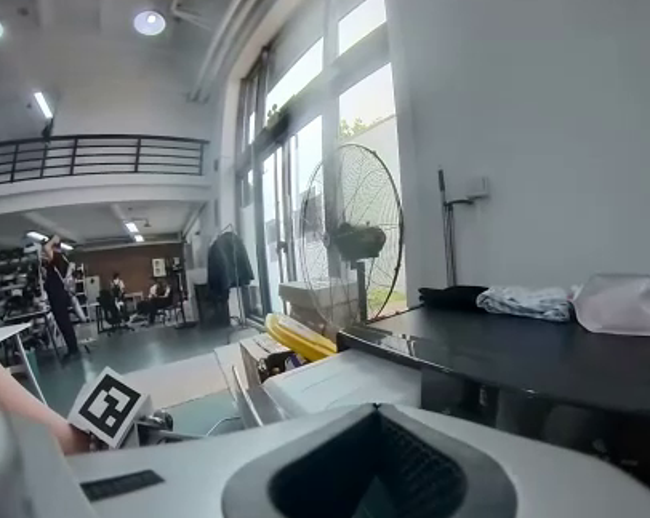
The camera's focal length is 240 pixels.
Prompt: So how far away from us is the surface at (x=204, y=253) in this picture?
Response: approx. 17.9 feet

Prompt: Determine the additional camera distance of the surface at (x=176, y=141) over the surface at (x=497, y=131).
Response: approx. 14.6 feet

Prompt: What is the direct line distance between the surface at (x=205, y=154) and the surface at (x=204, y=253)?
Response: approx. 7.7 feet

Prompt: Straight-line distance, the surface at (x=191, y=183) to the surface at (x=176, y=141)?
Response: approx. 3.6 feet

Prompt: What is the true 3D distance from the surface at (x=245, y=83) to the surface at (x=264, y=341)?
Response: approx. 17.5 feet

Prompt: Is the surface at (x=245, y=83) set back farther from the camera than the surface at (x=264, y=341)? Write 1 for yes and 0 for no.
Response: 1

Prompt: In this picture, how far from the camera is the surface at (x=191, y=183)?
Response: approx. 17.6 feet

